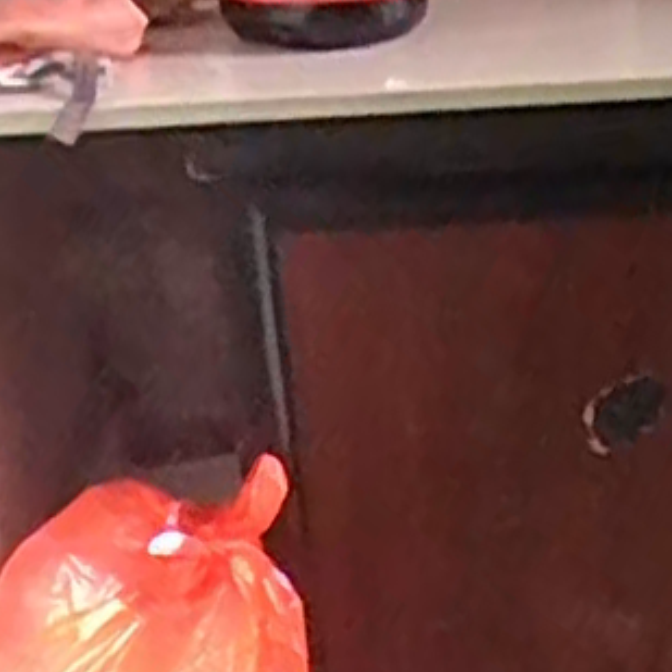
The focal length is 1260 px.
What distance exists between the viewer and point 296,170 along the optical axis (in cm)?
64.5

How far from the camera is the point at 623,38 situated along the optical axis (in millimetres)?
840

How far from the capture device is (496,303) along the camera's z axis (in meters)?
0.721

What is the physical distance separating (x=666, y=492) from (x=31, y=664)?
0.392 m

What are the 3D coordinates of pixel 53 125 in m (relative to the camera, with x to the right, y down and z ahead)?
(-0.124, -0.092, 0.596)

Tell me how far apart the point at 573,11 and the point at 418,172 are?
0.246 metres

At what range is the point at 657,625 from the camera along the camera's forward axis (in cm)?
83.0

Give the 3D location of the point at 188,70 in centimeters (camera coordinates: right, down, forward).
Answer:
(-7.7, -13.9, 70.8)

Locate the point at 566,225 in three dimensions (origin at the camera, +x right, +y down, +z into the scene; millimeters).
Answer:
(120, -57, 661)

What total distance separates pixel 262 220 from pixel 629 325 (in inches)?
8.24

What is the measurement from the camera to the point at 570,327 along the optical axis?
2.349ft

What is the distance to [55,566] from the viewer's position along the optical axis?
2.313ft

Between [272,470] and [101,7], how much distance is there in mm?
245

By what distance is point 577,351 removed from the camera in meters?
0.728

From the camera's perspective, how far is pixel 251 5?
27.01 inches

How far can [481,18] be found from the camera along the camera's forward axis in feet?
2.759
